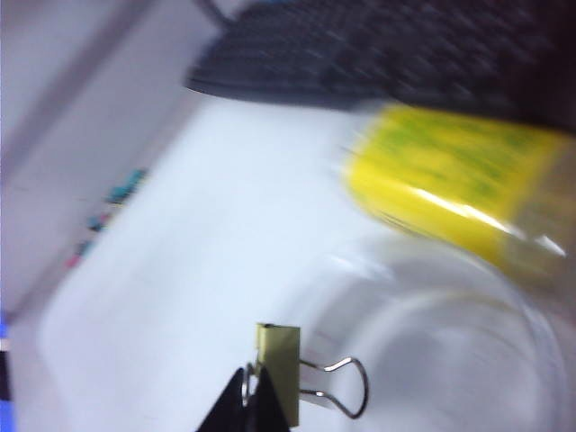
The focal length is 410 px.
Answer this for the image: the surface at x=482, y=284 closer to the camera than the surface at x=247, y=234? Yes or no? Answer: yes
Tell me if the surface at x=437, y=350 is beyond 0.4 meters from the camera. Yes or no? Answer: no
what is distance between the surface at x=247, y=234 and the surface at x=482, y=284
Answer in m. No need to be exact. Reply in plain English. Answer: Approximately 0.19 meters.
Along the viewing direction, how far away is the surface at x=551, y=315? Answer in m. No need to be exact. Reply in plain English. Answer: About 0.16 meters from the camera.
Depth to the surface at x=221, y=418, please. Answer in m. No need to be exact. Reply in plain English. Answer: Close to 0.08 meters.
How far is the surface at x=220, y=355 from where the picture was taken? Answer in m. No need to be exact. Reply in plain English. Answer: Its depth is about 0.27 meters.
